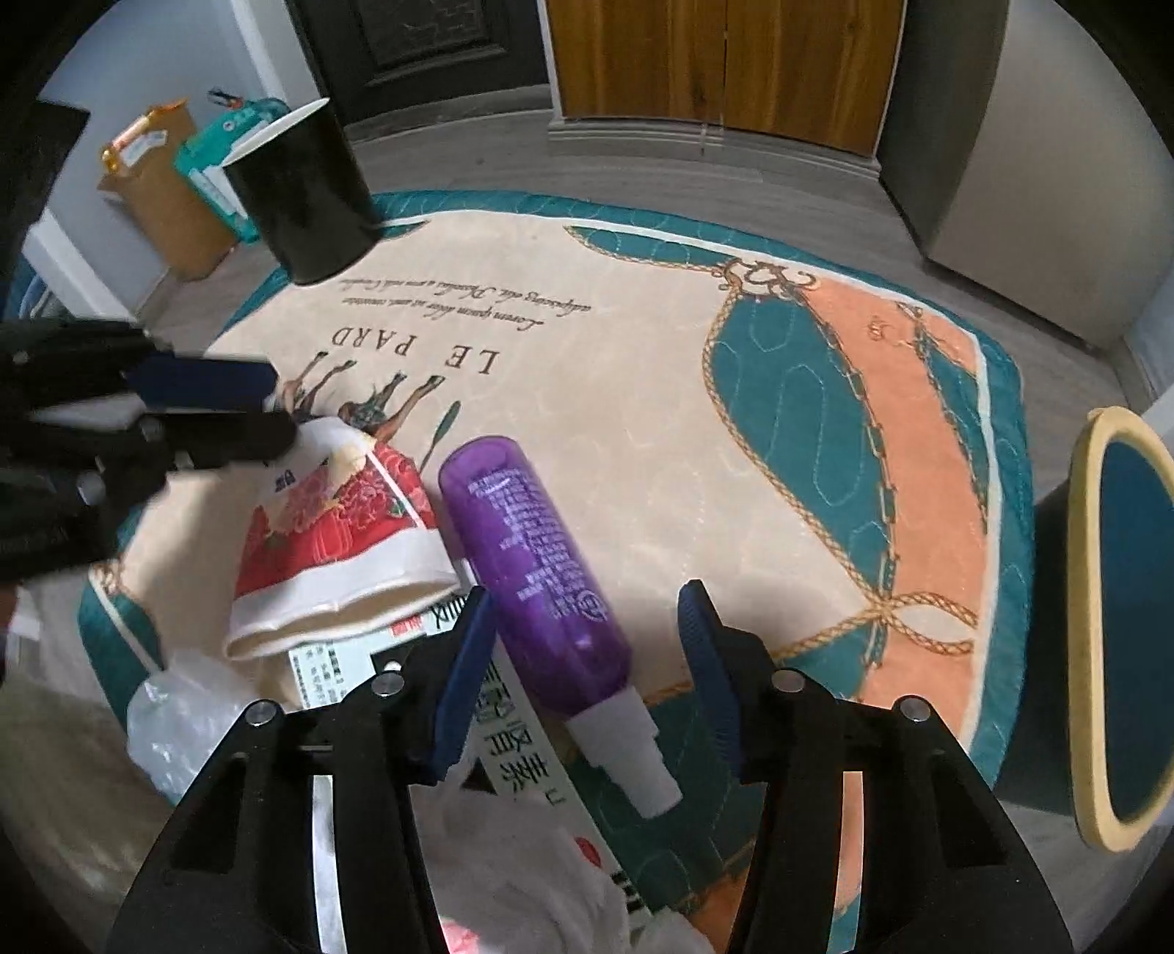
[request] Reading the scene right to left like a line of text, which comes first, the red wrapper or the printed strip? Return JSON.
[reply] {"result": "the printed strip"}
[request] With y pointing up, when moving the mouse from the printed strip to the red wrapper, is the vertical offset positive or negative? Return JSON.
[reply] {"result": "positive"}
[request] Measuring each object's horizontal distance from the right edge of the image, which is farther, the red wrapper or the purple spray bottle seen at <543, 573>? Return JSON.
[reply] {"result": "the red wrapper"}
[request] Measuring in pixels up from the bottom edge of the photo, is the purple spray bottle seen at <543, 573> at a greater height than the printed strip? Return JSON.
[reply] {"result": "yes"}
